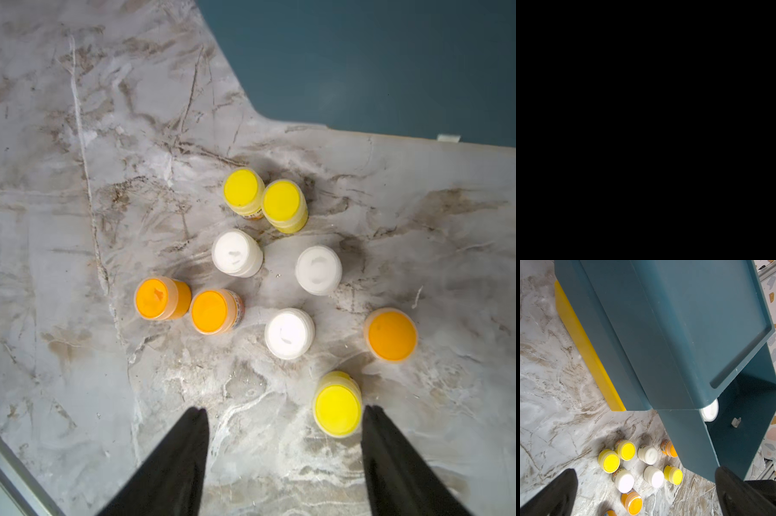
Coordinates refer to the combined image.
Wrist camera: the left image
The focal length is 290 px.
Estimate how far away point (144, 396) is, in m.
0.256
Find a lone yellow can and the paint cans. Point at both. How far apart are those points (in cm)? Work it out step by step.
Lone yellow can: at (338, 405), depth ~ 19.1 cm
Paint cans: at (288, 333), depth ~ 20.5 cm
Difference across the image ~ 5.2 cm
Depth difference = 20.5 - 19.1 = 1.4 cm
Distance = sqrt(difference across the image**2 + depth difference**2) = sqrt(5.2**2 + 1.4**2) = 5.4 cm
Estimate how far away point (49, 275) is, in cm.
29.8
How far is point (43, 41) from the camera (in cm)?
35.4
